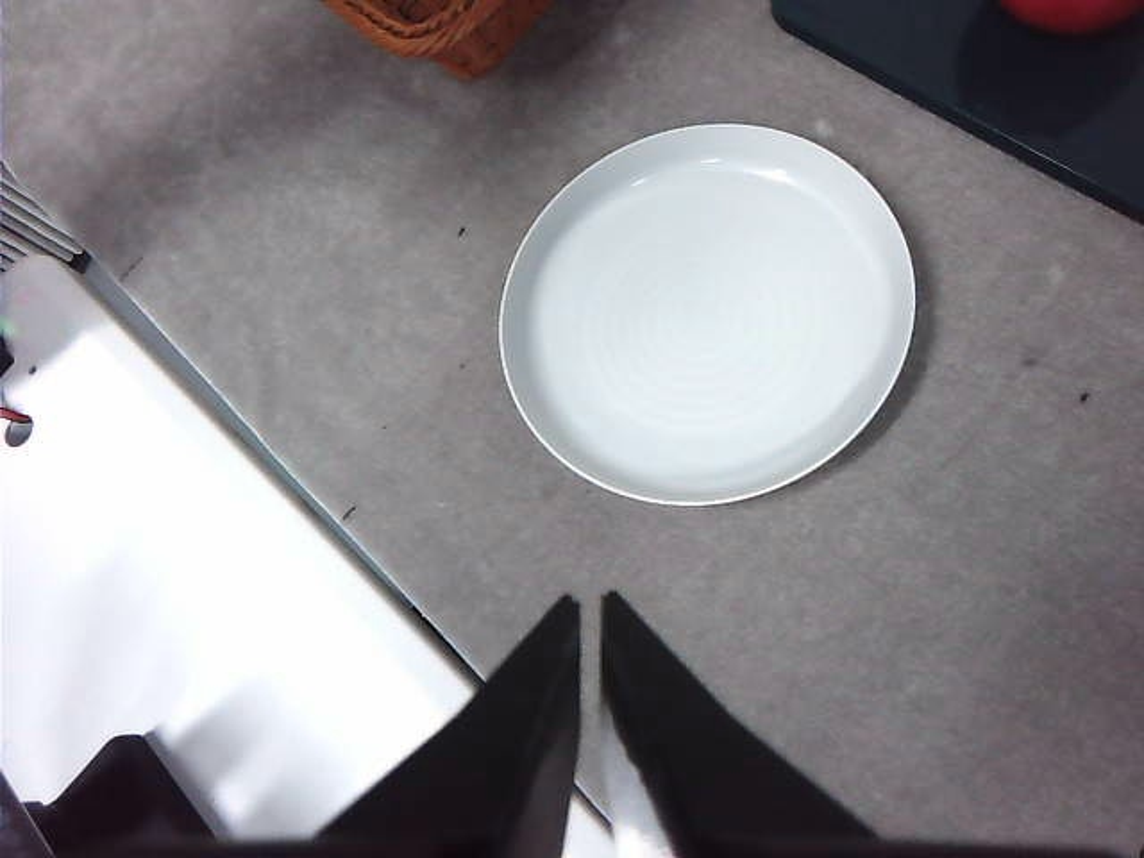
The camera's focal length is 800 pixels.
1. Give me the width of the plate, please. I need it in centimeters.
I'd say 18.7 centimeters.
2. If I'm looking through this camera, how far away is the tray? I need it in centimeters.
37.9 centimeters, roughly.
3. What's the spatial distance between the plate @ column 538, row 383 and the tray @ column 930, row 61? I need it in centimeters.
23.7 centimeters or so.
